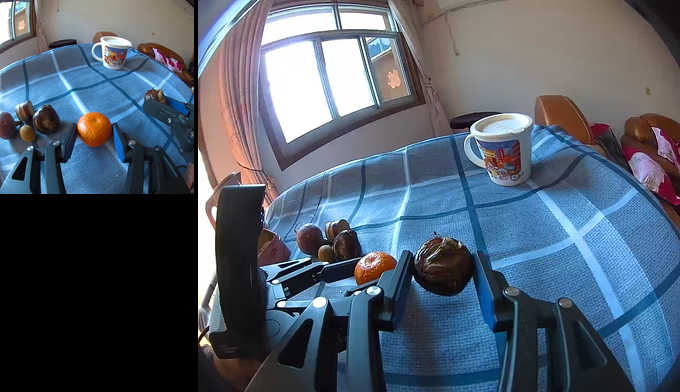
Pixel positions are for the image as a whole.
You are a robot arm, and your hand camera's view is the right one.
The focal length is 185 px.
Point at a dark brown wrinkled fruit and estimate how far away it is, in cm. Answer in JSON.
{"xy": [444, 265], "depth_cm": 10.3}
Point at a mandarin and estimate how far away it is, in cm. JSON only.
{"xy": [374, 266], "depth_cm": 15.9}
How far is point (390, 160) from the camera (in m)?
0.380
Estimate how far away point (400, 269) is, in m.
0.097
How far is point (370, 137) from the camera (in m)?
1.534
